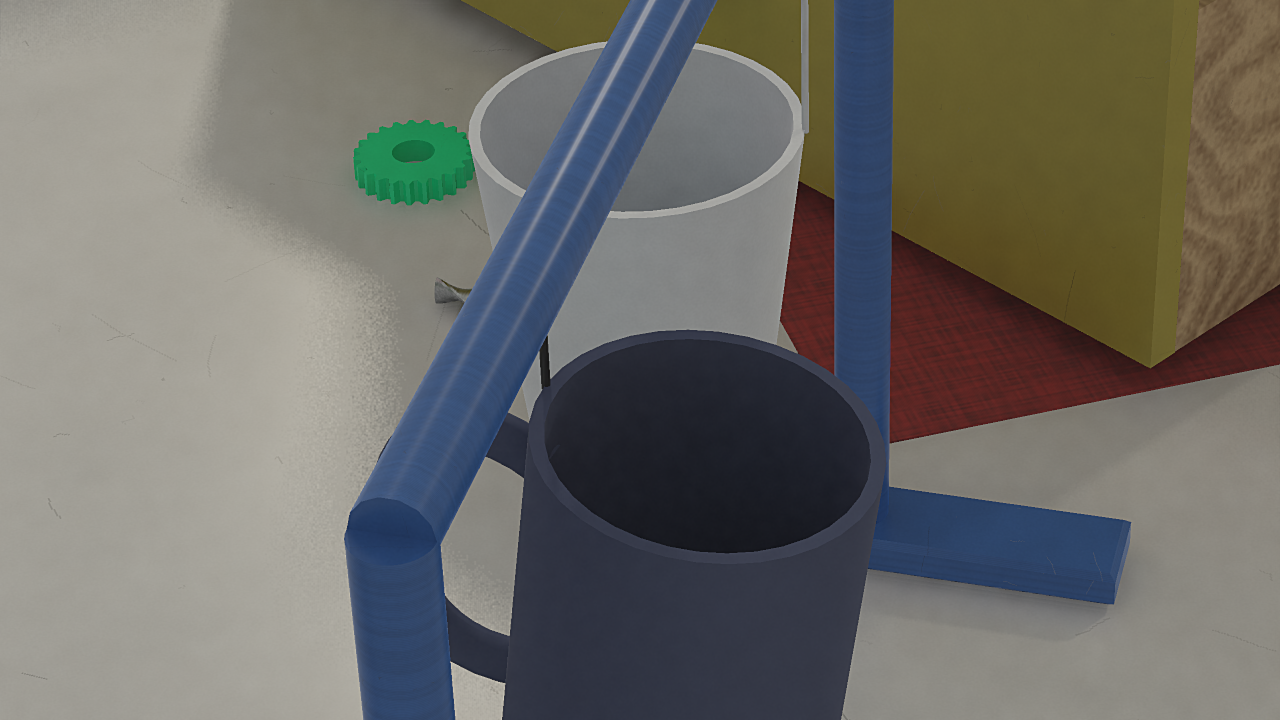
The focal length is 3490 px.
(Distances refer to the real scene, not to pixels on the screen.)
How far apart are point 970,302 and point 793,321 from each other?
60 millimetres

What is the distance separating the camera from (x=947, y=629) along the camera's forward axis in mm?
1033

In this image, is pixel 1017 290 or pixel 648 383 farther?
pixel 1017 290

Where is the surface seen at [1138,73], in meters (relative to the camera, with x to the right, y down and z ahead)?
(0.151, -0.087, 1.058)

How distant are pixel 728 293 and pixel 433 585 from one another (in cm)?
30.5

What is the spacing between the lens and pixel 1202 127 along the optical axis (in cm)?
107.8

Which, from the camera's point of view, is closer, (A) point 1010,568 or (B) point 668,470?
(B) point 668,470

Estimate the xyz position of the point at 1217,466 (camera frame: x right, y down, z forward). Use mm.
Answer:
(181, 33, 1092)

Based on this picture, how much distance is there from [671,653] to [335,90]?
65.7 centimetres

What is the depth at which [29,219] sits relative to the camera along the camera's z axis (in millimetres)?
1229

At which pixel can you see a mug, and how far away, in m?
(692, 483), 0.726 m

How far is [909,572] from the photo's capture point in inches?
41.35

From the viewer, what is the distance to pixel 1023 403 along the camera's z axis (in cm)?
112.1

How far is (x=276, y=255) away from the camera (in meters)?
1.205

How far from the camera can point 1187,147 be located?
42.23 inches

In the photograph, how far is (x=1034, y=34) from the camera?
42.74 inches

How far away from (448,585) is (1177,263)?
0.822 feet

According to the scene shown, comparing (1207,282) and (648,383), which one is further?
(1207,282)
